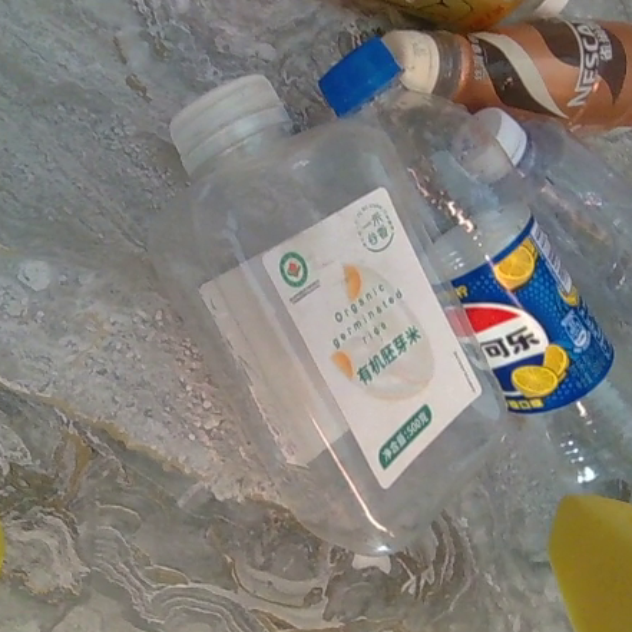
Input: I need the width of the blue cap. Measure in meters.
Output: 0.020
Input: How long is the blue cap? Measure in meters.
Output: 0.031
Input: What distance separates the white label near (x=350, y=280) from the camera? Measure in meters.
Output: 0.190
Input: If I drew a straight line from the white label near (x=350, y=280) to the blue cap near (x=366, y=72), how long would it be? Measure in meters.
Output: 0.085
